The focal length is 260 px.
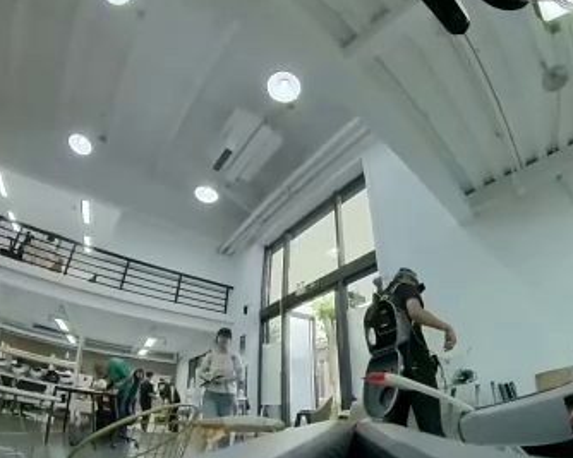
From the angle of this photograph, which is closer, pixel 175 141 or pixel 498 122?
pixel 498 122

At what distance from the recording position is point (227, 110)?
5014mm

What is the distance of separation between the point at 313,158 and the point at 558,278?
4.085 metres

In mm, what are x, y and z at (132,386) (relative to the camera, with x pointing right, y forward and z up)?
(-2355, 3200, -2112)

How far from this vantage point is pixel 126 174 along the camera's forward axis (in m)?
6.060

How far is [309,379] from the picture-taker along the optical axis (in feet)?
13.836

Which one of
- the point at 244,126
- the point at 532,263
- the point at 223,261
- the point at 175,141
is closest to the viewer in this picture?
the point at 532,263

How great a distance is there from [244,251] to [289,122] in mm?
3425

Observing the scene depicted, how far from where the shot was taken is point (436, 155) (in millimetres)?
1957

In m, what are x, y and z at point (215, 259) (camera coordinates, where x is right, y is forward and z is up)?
(-1.867, 6.870, -0.765)

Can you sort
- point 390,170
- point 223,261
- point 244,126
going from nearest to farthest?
point 390,170 → point 244,126 → point 223,261

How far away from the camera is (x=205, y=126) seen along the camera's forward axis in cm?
529.5

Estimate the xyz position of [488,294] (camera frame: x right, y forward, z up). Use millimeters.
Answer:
(1840, 1856, -537)

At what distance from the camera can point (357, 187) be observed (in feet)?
15.204

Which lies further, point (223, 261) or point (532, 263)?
point (223, 261)

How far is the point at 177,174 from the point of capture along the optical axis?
6147 millimetres

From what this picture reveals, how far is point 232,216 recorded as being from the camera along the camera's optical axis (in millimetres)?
7165

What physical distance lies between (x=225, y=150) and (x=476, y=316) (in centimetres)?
450.1

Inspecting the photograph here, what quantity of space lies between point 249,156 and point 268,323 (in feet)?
11.320

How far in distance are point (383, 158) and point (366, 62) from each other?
268.9cm

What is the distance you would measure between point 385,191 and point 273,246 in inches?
140.04

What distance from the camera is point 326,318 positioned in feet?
13.976

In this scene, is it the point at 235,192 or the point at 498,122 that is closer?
the point at 498,122
